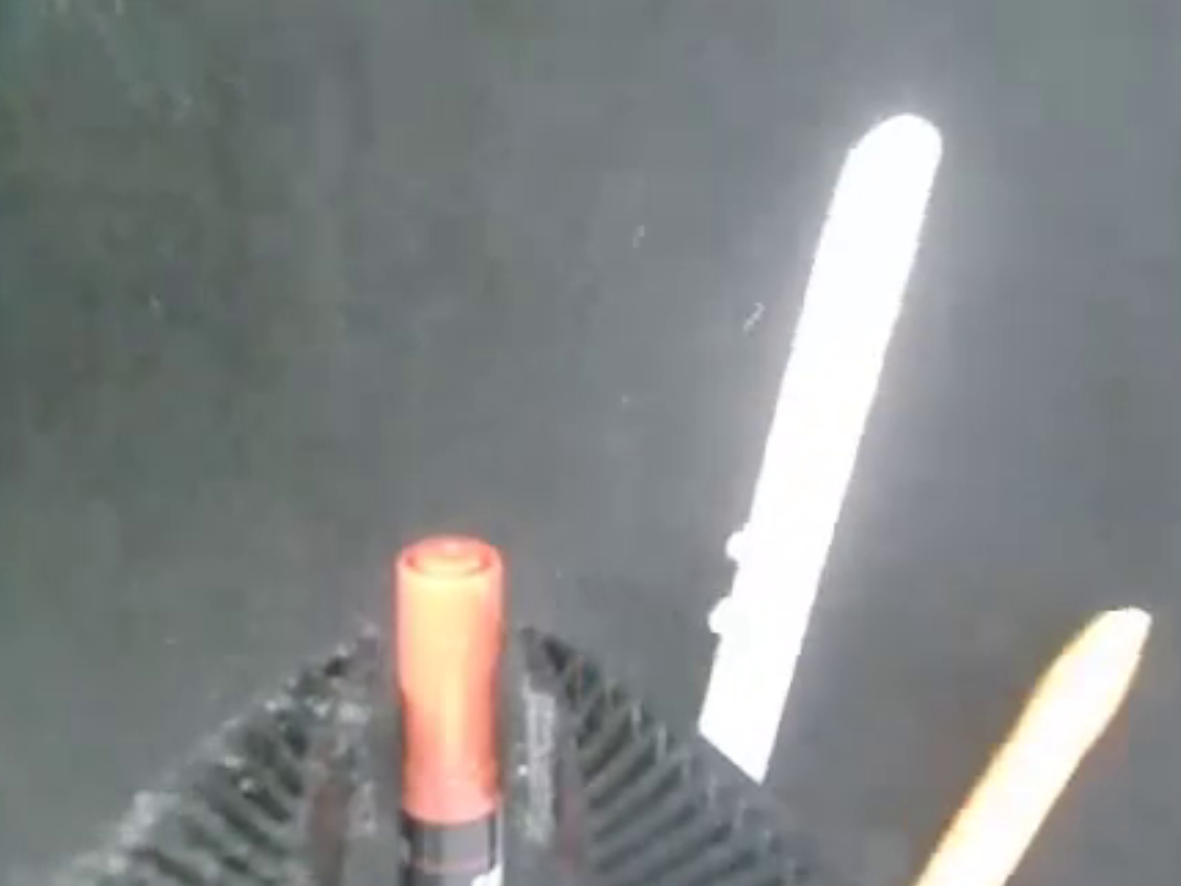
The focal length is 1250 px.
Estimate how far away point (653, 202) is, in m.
0.20
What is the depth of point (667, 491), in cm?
20.9
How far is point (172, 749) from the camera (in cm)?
20.0
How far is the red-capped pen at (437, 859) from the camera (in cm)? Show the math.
Real span ≈ 1.0 cm
Opposite edges: (403, 859), (499, 859)
Span in pixels = 499 - 403 = 96 px
Distance from the camera = focal length · real span / span in pixels = 1250 · 1.0 / 96 = 13.0 cm
